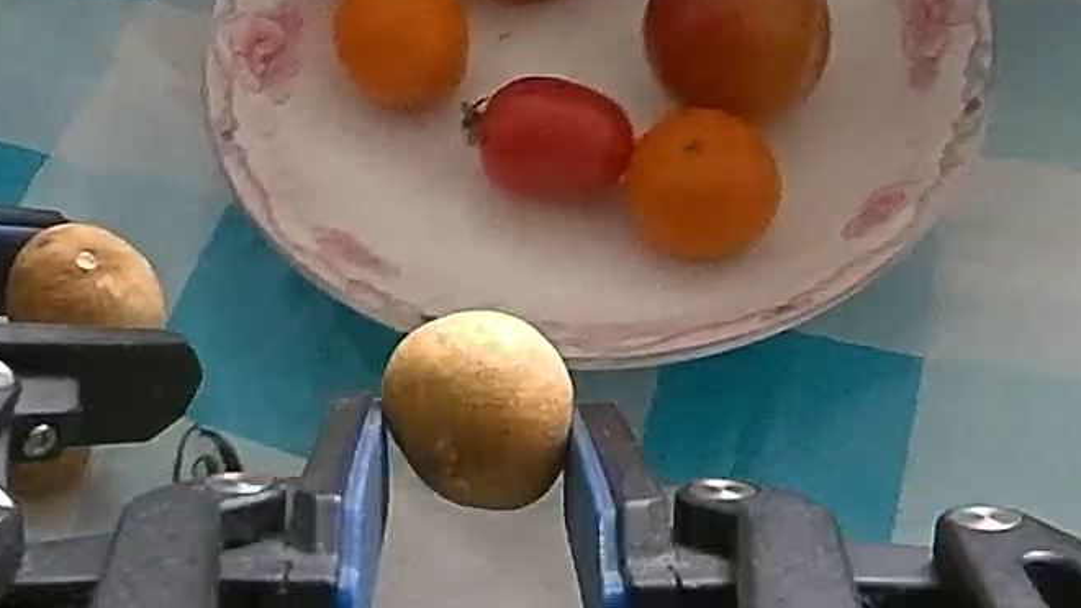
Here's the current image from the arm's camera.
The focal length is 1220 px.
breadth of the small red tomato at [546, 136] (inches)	1.4
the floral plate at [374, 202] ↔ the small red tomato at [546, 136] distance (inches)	1.7
